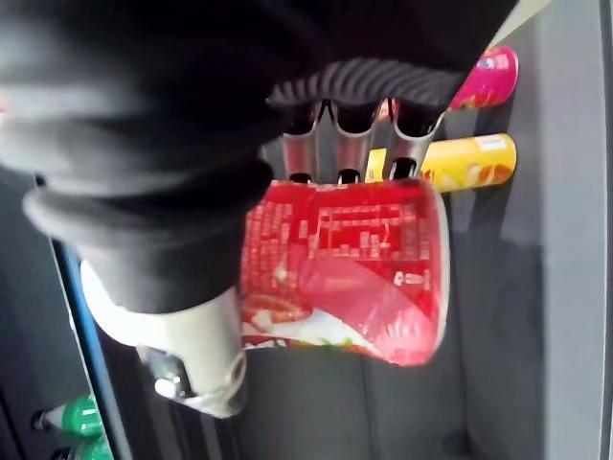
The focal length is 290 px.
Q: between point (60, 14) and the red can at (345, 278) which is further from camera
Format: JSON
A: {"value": "red can at (345, 278)"}
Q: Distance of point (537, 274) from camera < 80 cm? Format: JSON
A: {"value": true}
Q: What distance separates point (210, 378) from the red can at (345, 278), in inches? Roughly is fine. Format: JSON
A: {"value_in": 2}
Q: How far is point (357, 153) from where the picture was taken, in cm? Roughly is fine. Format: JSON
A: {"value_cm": 13}
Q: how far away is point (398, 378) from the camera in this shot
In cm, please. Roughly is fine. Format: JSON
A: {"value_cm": 54}
